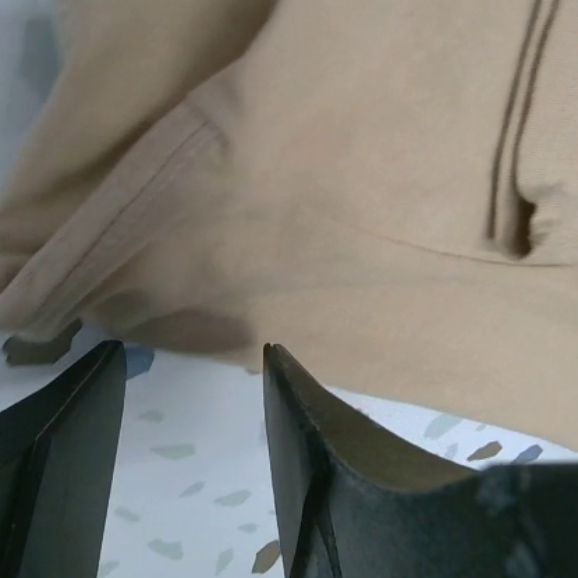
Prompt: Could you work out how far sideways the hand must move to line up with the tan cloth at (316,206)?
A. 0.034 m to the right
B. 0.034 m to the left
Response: A.

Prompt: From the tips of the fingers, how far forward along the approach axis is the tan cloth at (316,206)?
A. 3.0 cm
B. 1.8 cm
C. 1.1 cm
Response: A.

